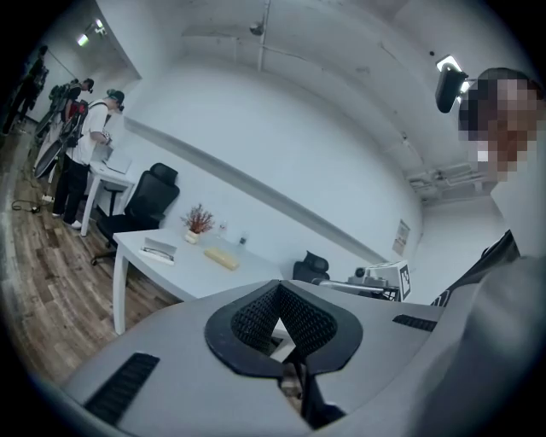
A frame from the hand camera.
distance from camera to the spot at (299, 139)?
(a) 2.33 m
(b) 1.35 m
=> b
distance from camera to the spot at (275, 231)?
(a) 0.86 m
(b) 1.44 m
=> b
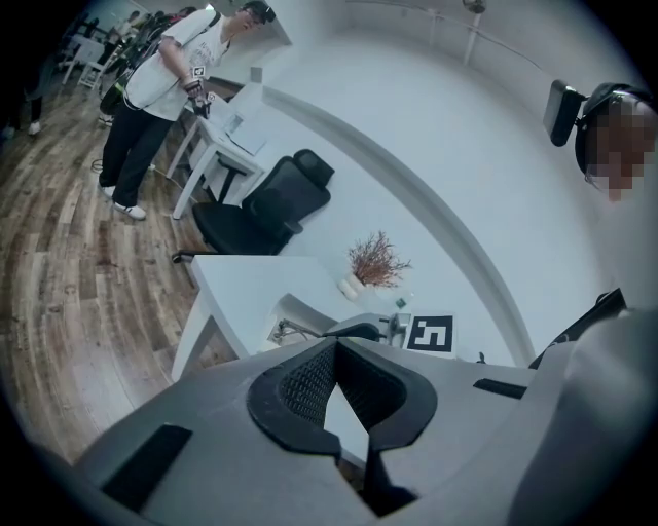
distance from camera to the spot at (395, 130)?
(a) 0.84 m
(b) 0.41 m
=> a
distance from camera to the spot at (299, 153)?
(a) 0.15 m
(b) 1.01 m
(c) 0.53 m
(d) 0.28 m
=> b
